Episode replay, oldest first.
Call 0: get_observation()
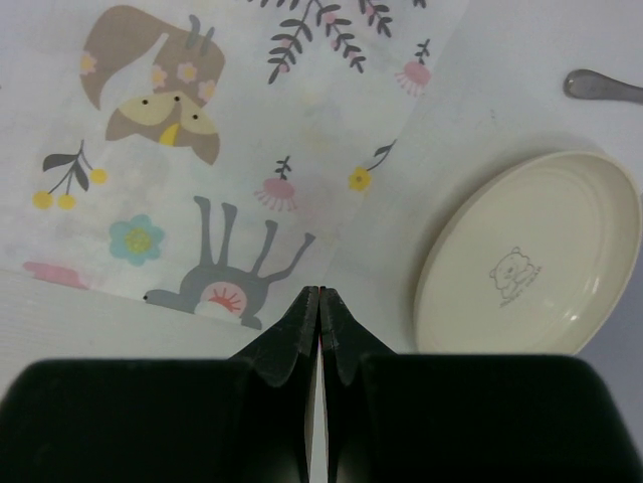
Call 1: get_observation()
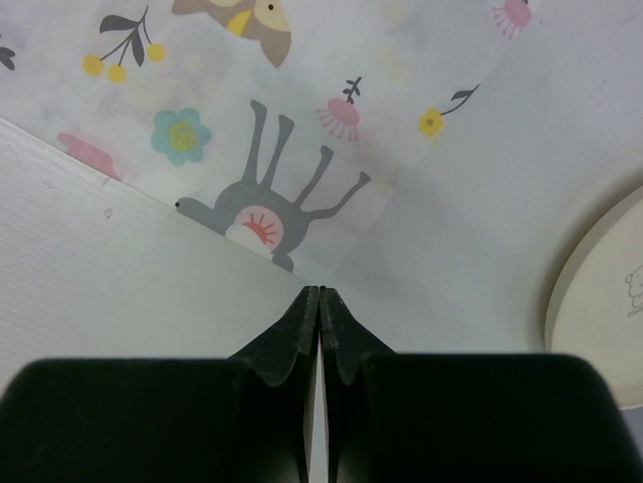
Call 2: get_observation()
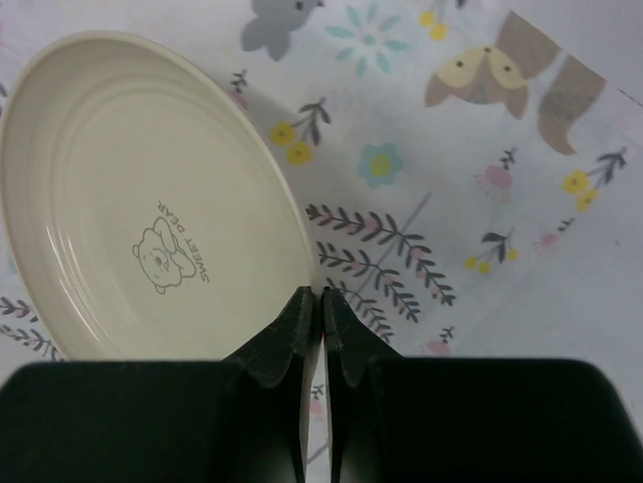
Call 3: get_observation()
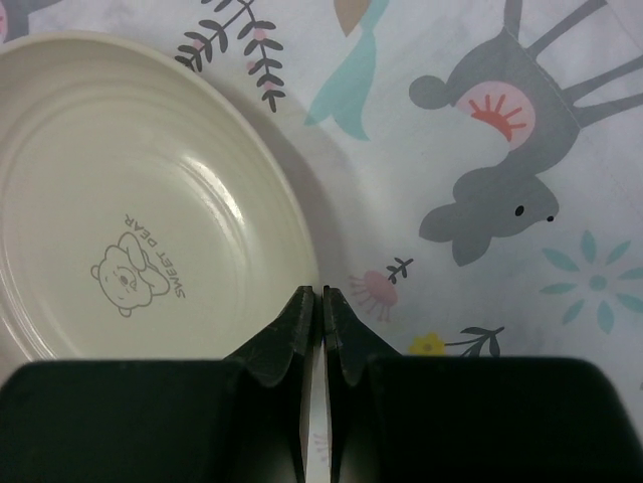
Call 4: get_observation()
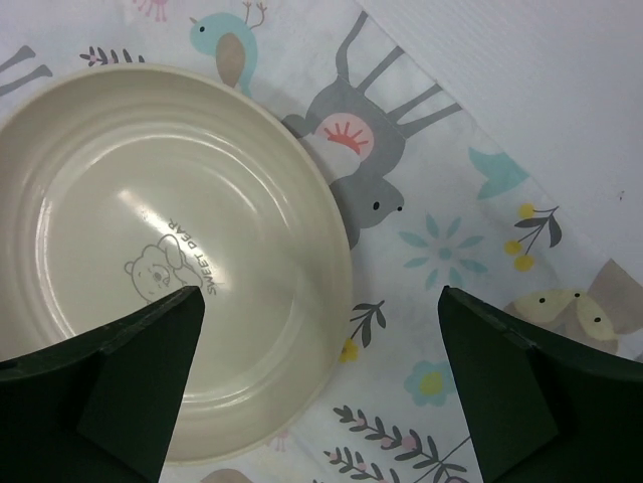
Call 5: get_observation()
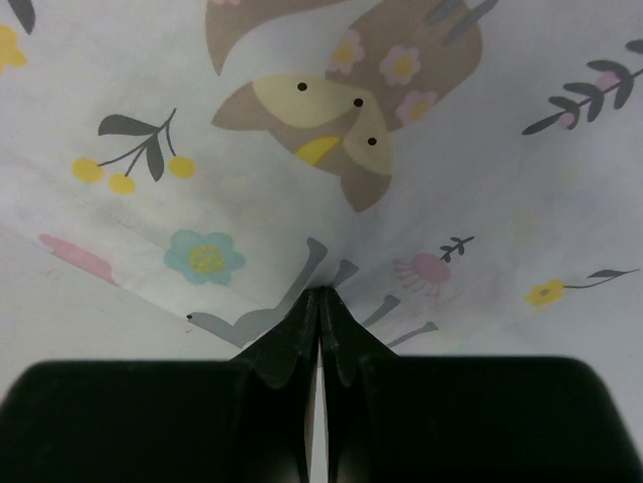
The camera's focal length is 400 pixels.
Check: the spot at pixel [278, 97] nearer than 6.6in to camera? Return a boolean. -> true
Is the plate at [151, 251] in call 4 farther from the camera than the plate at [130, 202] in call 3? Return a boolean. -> true
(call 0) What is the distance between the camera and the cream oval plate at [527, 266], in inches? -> 12.2in
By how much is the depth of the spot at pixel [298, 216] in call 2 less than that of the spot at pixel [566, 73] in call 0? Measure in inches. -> 4.6in
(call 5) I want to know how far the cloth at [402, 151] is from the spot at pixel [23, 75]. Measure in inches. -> 3.9in
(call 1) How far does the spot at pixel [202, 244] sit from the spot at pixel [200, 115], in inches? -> 2.5in
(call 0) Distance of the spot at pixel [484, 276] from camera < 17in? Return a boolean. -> true
